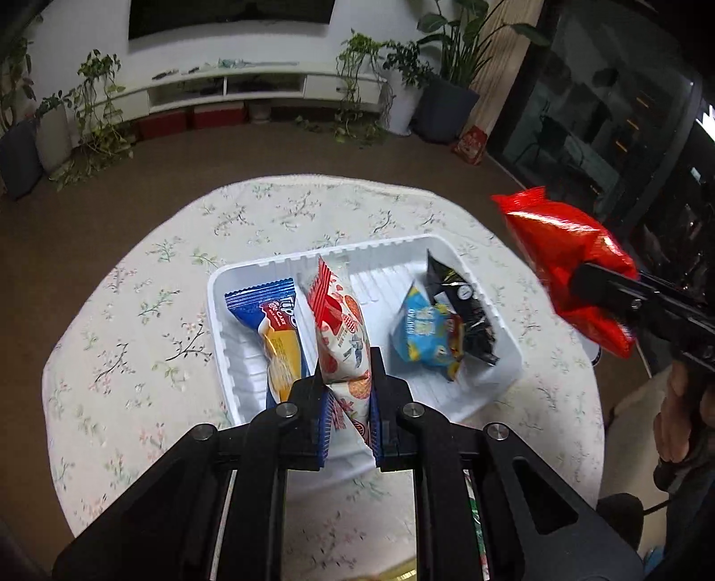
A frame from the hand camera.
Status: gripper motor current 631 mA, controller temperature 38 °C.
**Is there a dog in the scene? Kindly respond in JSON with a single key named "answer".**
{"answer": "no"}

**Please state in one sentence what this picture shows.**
The picture shows a black gripper over a white tray of packaged snacks on a floral-covered table, while another gripper-like device at the right holds a shiny red packet.

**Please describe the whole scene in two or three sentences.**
A table with a pale floral covering stands in a room with a brown floor, and a white tray on it contains several snack packets. Black gripper jaws reach in from the bottom, and a second black device at the right holds a red packet near a person's hand. In the background, there are a low white cabinet, a dark screen on the wall and several potted plants.

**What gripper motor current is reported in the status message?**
631 mA

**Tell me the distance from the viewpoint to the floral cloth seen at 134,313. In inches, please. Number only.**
9.5

